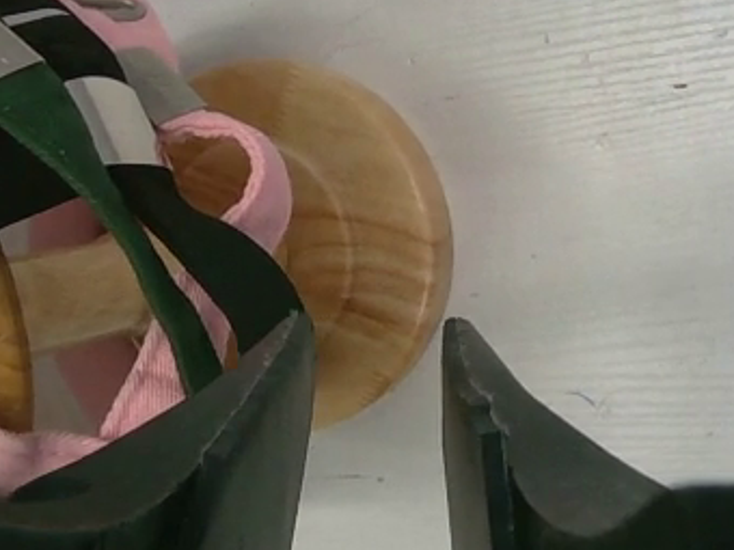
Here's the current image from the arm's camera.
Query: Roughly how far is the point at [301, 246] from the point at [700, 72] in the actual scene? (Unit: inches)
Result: 6.4 in.
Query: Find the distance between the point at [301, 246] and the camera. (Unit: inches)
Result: 13.3 in.
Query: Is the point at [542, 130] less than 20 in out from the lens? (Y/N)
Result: Y.
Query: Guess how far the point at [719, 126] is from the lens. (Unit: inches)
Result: 11.4 in.
